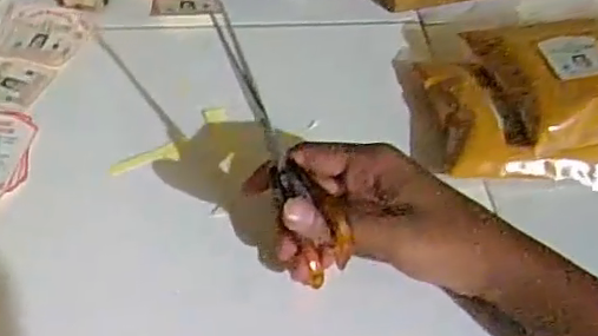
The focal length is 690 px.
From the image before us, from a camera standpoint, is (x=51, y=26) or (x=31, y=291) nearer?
(x=31, y=291)

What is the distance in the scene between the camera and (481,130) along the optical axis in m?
0.48

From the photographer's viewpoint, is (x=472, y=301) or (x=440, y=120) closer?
(x=472, y=301)

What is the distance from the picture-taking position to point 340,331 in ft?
1.51

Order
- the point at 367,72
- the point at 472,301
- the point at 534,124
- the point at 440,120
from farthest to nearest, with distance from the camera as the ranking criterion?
the point at 367,72 > the point at 440,120 > the point at 534,124 > the point at 472,301

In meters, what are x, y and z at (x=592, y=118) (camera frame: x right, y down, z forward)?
(0.181, -0.032, 0.461)

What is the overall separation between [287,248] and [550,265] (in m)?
0.14

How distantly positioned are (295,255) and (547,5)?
1.199 feet

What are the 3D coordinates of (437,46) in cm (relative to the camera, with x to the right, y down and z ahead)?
(11.4, -10.3, 60.4)

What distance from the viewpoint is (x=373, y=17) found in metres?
0.62

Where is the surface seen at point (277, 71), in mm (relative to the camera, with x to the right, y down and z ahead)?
(-19, -80, 571)

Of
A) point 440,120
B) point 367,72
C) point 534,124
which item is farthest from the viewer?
point 367,72

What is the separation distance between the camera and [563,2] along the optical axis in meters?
0.64

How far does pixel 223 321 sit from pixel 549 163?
238 millimetres

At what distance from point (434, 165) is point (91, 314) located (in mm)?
256

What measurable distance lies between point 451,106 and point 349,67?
0.321ft

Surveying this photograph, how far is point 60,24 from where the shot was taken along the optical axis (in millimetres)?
576

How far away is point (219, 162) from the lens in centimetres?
49.0

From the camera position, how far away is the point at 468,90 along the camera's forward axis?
0.52 metres

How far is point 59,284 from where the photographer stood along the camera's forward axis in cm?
45.5

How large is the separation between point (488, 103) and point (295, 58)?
0.541 ft

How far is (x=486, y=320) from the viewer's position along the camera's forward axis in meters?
0.41
